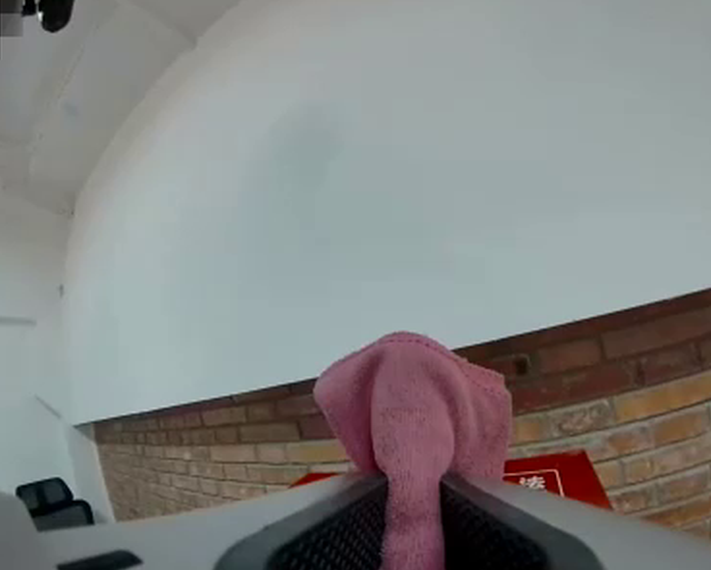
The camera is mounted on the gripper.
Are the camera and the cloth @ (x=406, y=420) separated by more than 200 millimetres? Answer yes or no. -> No
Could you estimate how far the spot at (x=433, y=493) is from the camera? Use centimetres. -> The depth is 8.6 centimetres.
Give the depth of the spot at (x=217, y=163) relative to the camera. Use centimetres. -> Around 79.0 centimetres.
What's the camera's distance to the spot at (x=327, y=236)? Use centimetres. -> Estimated at 53.5 centimetres.
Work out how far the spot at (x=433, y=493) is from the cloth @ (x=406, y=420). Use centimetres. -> I get 3.0 centimetres.
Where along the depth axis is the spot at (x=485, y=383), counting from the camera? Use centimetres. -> 11.0 centimetres or so.
